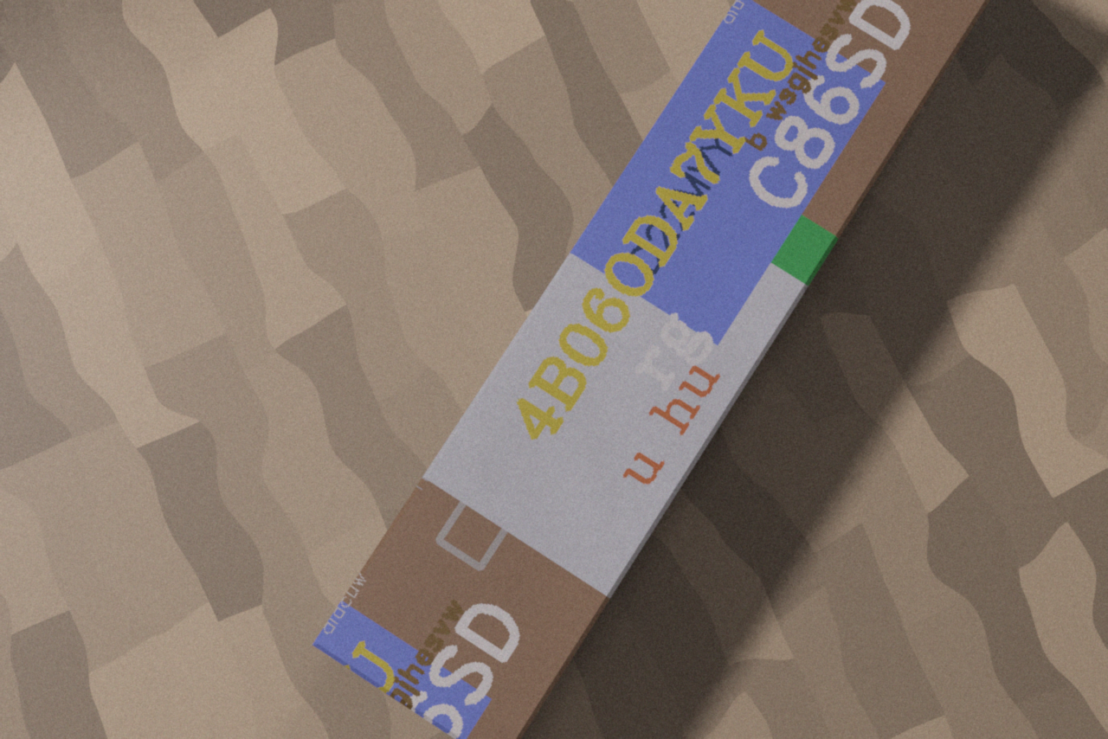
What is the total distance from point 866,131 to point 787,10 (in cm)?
2.7

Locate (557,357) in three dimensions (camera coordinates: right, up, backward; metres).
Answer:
(0.001, 0.002, -0.322)

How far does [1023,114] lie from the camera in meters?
0.378

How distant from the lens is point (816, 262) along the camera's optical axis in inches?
12.78

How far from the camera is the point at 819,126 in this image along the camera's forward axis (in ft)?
1.077

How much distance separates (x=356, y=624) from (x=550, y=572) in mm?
36

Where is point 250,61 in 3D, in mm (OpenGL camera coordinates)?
(-66, 67, -379)

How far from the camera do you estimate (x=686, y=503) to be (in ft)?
1.200

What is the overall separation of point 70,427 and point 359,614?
0.090 metres

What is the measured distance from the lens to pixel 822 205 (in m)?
0.326

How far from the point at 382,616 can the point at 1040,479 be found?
144mm

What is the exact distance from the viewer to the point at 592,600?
0.315m

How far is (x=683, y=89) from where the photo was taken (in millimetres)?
329

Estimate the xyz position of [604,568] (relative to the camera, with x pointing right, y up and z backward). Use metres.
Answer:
(0.009, -0.036, -0.316)

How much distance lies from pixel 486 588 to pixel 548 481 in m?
0.022

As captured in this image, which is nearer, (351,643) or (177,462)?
(351,643)

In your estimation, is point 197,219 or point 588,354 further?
point 197,219

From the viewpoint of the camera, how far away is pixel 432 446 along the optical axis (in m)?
0.367

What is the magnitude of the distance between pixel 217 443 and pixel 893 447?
0.142 m

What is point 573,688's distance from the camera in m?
0.360

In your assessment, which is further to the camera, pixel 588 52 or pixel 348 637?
pixel 588 52
